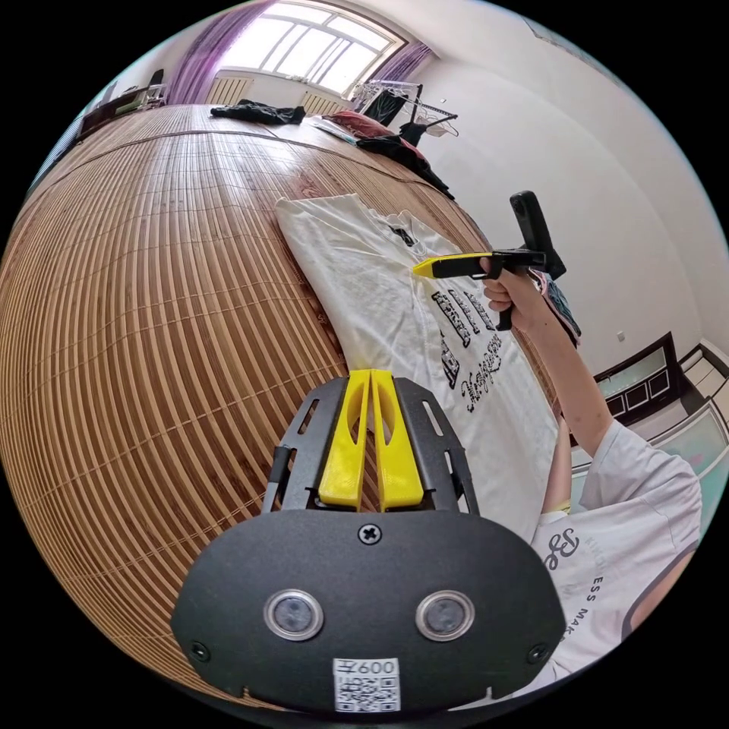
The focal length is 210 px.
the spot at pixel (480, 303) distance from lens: 32.0 in
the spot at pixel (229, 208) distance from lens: 11.7 in
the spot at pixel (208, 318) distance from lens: 9.0 in
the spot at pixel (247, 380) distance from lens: 9.3 in
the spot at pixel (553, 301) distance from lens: 45.9 in
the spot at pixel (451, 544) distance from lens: 1.7 in
